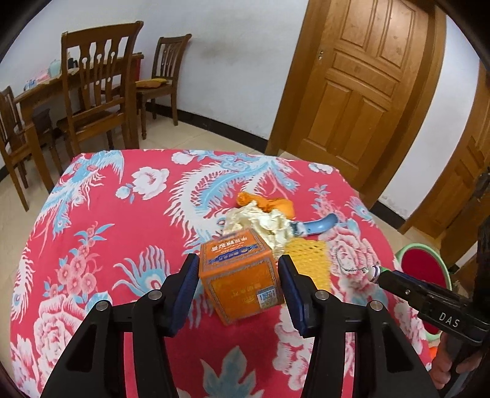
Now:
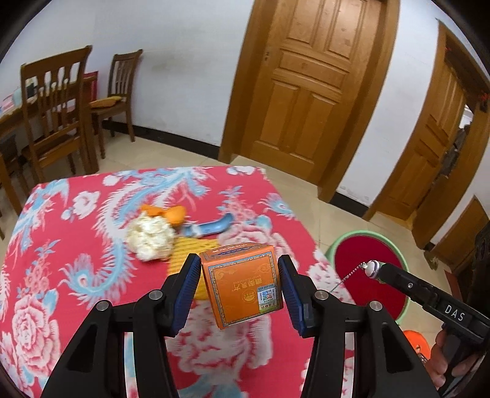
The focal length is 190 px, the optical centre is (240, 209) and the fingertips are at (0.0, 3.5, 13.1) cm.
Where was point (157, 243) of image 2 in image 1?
[276, 243]
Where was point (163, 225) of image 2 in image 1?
[284, 222]
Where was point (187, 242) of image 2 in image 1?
[296, 243]
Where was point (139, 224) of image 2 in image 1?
[248, 216]
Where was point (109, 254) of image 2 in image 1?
[193, 251]
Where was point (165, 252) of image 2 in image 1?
[279, 253]
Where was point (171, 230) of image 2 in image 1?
[291, 228]
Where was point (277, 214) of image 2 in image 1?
[362, 219]
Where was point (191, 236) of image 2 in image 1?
[298, 236]
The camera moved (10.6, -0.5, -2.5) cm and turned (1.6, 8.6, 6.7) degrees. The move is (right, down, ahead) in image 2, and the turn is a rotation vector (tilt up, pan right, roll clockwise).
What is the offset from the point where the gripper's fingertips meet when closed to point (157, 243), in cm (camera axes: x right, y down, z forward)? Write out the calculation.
Same point in image 1: (276, 243)
Lens distortion: too large to triangulate
Depth by eye ≈ 20.0 cm
Right of the camera ≈ -9.6 cm
Down from the camera ≈ 3.9 cm
Offset = (right, down, depth) - fingertips = (-9.6, 3.9, 20.0) - (0.0, 3.5, 13.1) = (-9.6, 0.4, 6.9) cm
Between the fingers? no
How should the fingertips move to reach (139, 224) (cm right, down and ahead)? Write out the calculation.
Same point in image 1: (248, 216)
Lens distortion: too large to triangulate
Depth by eye ≈ 20.9 cm
Right of the camera ≈ -12.5 cm
Down from the camera ≈ 1.8 cm
Offset = (right, down, depth) - fingertips = (-12.5, 1.8, 20.9) - (0.0, 3.5, 13.1) = (-12.5, -1.7, 7.8) cm
Between the fingers? no
